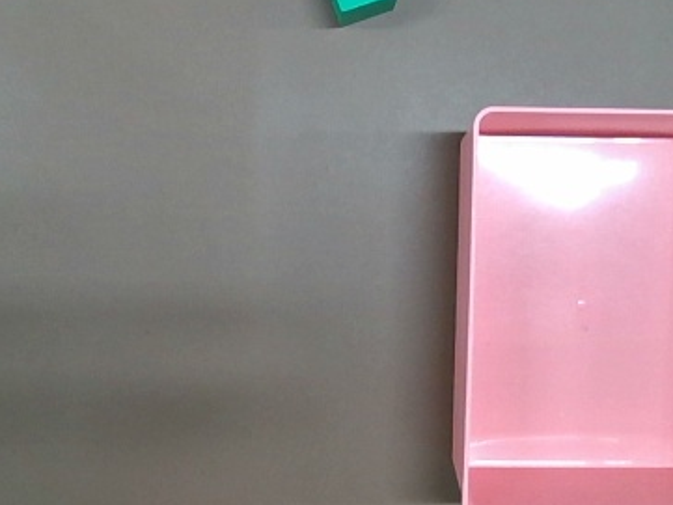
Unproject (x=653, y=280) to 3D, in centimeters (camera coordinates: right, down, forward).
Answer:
(28.2, 2.5, 64.2)

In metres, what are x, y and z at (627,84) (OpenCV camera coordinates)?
(0.253, -0.145, 0.631)

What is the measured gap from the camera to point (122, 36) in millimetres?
624

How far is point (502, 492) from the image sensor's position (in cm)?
60.3

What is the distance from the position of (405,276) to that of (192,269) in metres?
0.188

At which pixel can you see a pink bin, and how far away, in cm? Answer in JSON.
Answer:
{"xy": [597, 330], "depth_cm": 64.5}

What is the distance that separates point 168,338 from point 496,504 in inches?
12.42

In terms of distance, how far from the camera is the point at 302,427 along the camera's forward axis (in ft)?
2.137

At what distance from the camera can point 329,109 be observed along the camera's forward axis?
0.631m

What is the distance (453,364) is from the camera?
65.0 centimetres

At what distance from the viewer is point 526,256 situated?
2.097ft

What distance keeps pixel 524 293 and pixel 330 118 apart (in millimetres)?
230

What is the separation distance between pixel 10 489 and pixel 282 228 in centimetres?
34.9

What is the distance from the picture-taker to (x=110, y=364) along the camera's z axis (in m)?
0.645

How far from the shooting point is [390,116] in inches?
24.86
